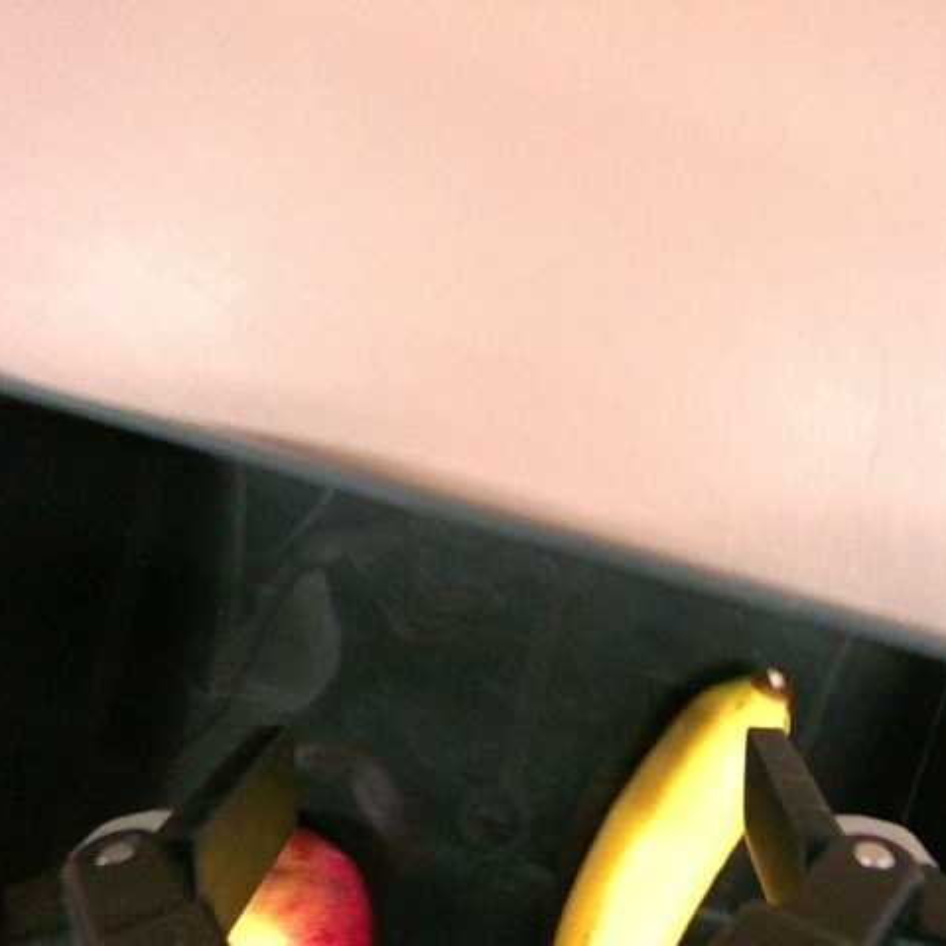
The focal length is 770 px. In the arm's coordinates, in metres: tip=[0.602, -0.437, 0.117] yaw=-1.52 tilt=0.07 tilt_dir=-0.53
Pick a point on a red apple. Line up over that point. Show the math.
Red apple: pixel (304, 895)
Going straight down, the gripper lands at: (529, 642)
Offset right in the picture ≈ -0.070 m
Offset up in the picture ≈ -0.066 m
Picture right, in the arm's axes = (cos(yaw), sin(yaw)) = (cos(-1.52), sin(-1.52)) = (0.051, -0.999)
Picture up, in the arm's axes = (-sin(yaw), cos(yaw)) = (0.999, 0.051)
Move = offset right × picture right + offset up × picture up = -0.070 × (0.051, -0.999) + (-0.066) × (0.999, 0.051) = (-0.070, 0.067) m
Goal = tip + move = (0.602, -0.437) + (-0.070, 0.067) = (0.532, -0.370) m
Distance to move = √((-0.070)² + 0.067²) = 0.097 m
Lined up before moving (within 0.02 m)? 0.097 ≥ 0.02, so no
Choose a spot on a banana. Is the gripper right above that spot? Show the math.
Banana: pixel (673, 828)
Going straight down, the gripper lands at: (529, 642)
Offset right in the picture ≈ 0.045 m
Offset up in the picture ≈ -0.052 m
Picture right, in the arm's axes = (cos(yaw), sin(yaw)) = (cos(-1.52), sin(-1.52)) = (0.051, -0.999)
Picture up, in the arm's axes = (-sin(yaw), cos(yaw)) = (0.999, 0.051)
Move = offset right × picture right + offset up × picture up = 0.045 × (0.051, -0.999) + (-0.052) × (0.999, 0.051) = (-0.050, -0.048) m
Goal = tip + move = (0.602, -0.437) + (-0.050, -0.048) = (0.552, -0.485) m
Distance to move = √((-0.050)² + (-0.048)²) = 0.069 m
Lined up (within 0.02 m)? 0.069 ≥ 0.02, so no
